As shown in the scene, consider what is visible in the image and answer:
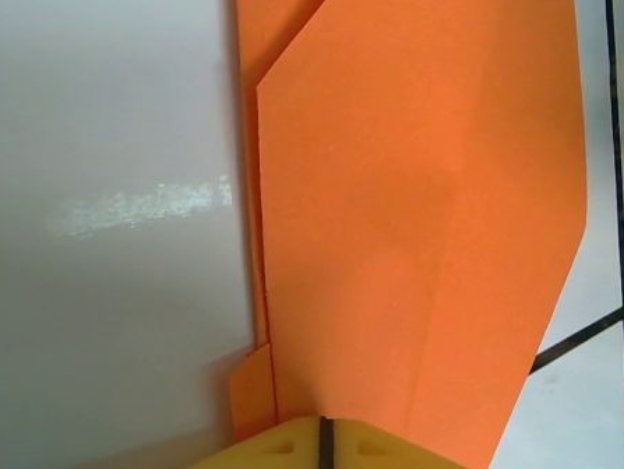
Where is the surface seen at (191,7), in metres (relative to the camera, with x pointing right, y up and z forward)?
(-0.018, 0.033, 0.081)

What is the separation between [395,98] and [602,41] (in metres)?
0.08

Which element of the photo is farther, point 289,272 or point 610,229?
point 610,229

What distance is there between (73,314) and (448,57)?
79mm

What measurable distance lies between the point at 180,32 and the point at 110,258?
34 mm

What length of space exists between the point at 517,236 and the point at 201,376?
0.239 ft

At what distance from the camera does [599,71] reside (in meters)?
0.15

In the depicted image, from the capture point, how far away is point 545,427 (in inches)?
5.45

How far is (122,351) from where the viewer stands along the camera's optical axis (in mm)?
78

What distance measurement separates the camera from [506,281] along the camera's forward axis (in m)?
0.12

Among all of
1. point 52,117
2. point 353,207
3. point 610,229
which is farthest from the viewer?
point 610,229

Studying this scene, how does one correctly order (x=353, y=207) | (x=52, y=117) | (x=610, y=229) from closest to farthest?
1. (x=52, y=117)
2. (x=353, y=207)
3. (x=610, y=229)

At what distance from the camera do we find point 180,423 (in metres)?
0.08

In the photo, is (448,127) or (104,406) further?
(448,127)

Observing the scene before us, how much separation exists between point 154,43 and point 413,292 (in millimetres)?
60

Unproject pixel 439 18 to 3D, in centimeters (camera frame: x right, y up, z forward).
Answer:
(2.4, 4.0, 10.3)

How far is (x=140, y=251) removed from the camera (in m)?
0.08

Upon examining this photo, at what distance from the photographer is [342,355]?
0.09 meters

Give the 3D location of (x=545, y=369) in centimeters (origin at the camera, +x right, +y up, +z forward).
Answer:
(5.9, -3.4, 13.7)

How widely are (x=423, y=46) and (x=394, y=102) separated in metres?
0.01

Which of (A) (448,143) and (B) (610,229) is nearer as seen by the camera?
(A) (448,143)

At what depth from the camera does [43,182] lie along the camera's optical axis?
0.233 feet

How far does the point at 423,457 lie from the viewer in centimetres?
7.6
